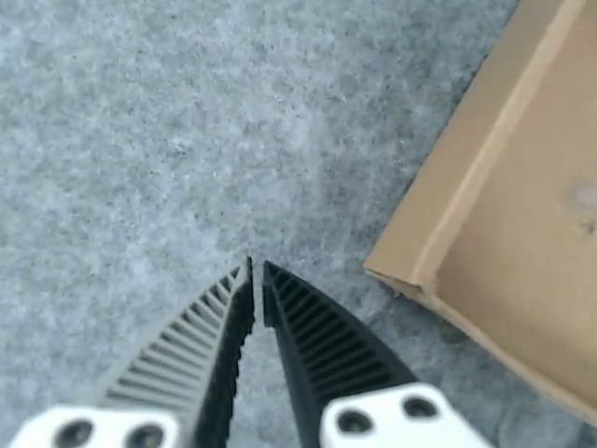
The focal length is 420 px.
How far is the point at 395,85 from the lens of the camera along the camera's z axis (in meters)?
0.151

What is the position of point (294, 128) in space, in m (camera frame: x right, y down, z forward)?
(0.001, -0.033, 0.148)

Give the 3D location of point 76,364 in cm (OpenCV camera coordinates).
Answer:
(-7.4, 4.9, 14.7)

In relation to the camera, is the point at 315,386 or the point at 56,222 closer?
the point at 315,386

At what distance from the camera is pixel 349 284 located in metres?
0.157

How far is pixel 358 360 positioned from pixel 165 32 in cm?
12.0

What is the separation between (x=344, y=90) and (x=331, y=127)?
14 millimetres

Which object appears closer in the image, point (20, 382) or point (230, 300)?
point (230, 300)

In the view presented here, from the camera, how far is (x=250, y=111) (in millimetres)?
146

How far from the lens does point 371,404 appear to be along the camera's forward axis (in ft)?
0.242

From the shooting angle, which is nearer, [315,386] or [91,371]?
[315,386]

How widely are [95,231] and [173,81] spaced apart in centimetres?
5.7

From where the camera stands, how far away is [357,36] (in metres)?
0.148

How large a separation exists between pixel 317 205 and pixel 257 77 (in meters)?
0.049

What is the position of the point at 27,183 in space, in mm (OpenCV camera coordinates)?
(-87, -13, 141)

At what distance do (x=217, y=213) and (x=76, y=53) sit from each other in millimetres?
69

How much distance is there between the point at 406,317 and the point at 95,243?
11.5 centimetres

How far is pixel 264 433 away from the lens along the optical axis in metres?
0.153

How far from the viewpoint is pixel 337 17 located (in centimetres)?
14.7

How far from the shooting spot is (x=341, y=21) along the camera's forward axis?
0.483ft

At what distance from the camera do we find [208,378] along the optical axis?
84 millimetres
